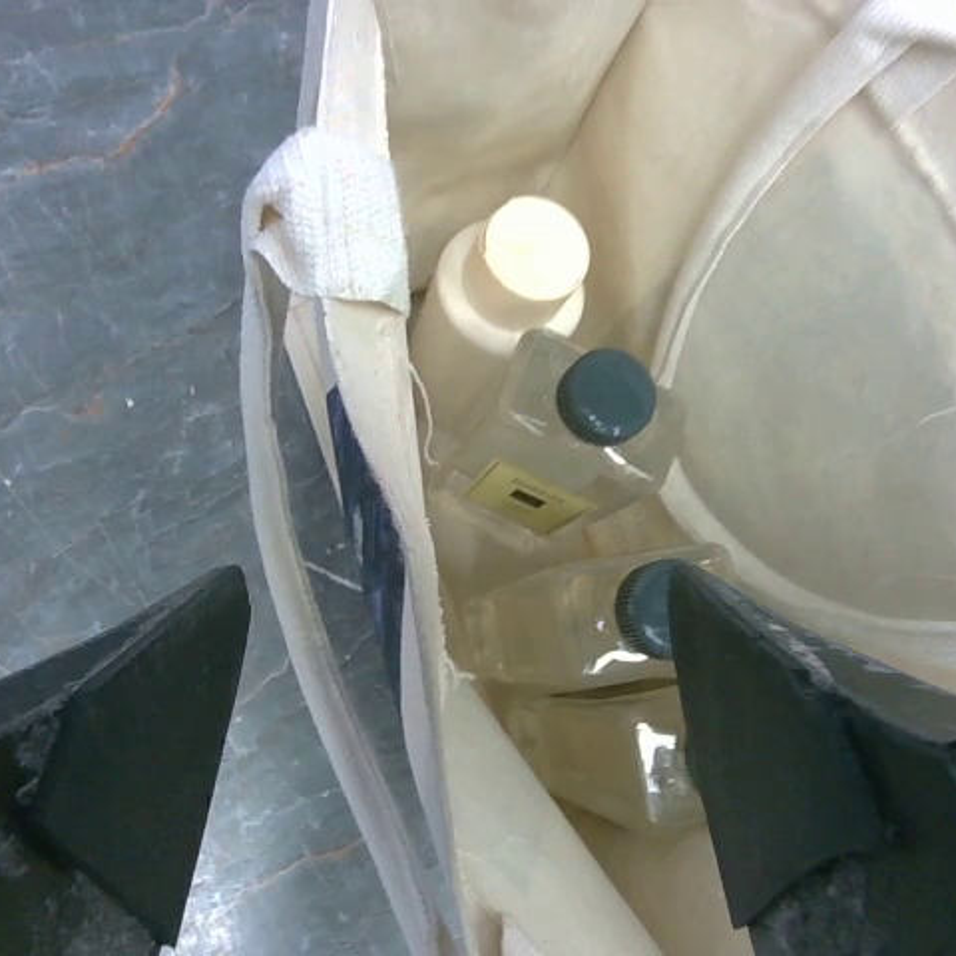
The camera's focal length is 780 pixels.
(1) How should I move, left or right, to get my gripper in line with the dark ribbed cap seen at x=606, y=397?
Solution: right
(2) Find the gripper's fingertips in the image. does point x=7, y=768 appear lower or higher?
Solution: lower
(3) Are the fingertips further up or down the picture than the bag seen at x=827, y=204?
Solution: down
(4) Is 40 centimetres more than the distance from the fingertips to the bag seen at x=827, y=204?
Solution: yes
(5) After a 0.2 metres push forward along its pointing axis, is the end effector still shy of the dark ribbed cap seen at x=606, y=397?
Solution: no
